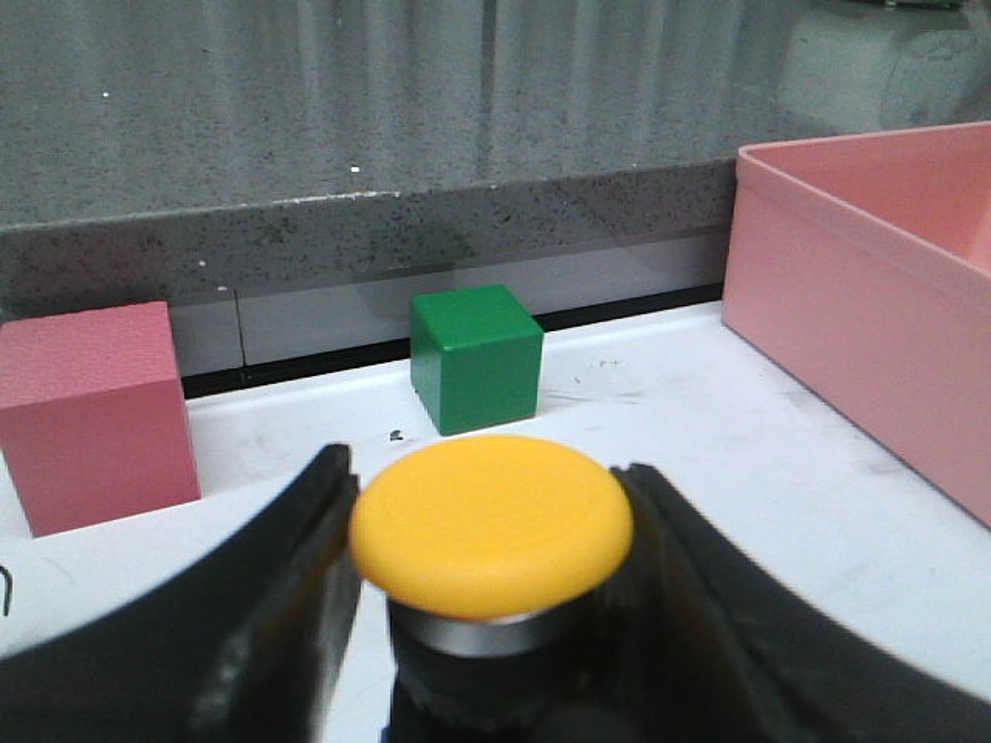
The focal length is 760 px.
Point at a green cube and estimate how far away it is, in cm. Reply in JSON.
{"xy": [476, 339], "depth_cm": 33.1}
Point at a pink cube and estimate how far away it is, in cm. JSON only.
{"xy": [95, 426], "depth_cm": 27.2}
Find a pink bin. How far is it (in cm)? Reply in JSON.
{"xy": [858, 271], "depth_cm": 34.6}
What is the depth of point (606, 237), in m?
0.412
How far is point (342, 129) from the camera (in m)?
0.426
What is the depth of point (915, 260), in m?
0.317
